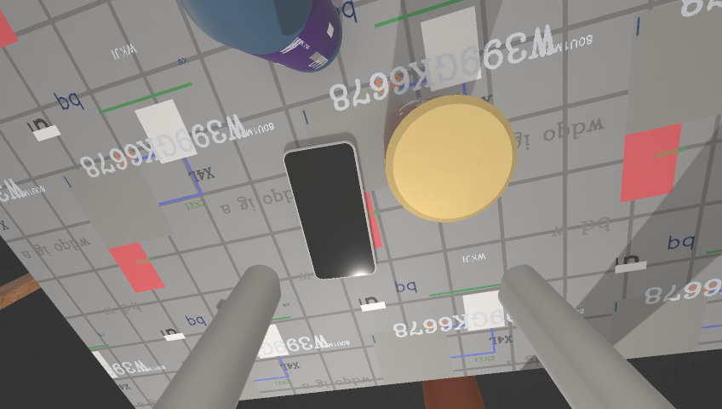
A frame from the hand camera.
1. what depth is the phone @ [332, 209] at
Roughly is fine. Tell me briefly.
The phone @ [332, 209] sits about 27 cm away.
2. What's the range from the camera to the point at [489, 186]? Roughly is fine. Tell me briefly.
I'd estimate 14 cm.
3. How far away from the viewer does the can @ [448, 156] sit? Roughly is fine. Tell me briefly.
The can @ [448, 156] sits about 13 cm away.
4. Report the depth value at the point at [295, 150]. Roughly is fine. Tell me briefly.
It's 25 cm away.
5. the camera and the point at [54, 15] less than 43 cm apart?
yep
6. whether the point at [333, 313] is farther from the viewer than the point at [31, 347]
nope
